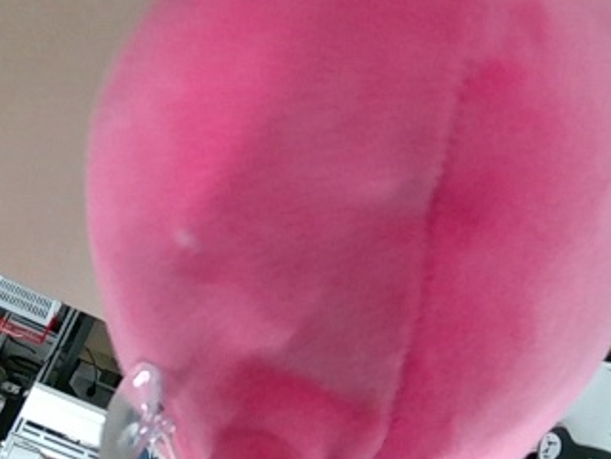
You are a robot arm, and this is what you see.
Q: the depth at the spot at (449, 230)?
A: 15.3 cm
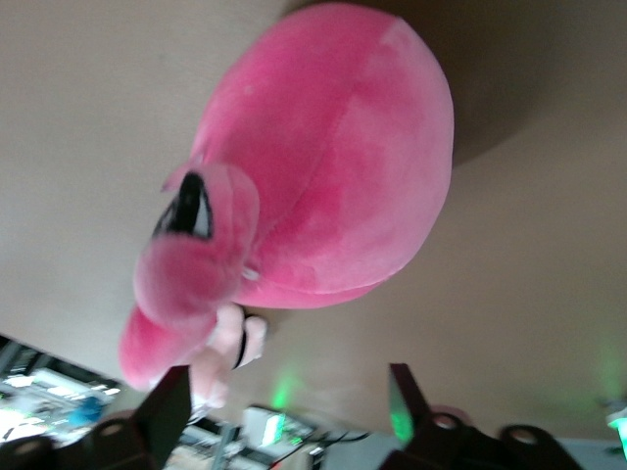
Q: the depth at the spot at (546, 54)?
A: 20.3 cm
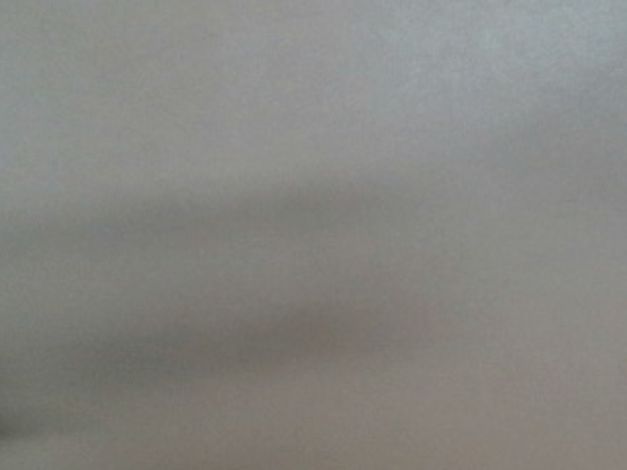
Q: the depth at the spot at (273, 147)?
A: 55.6 cm
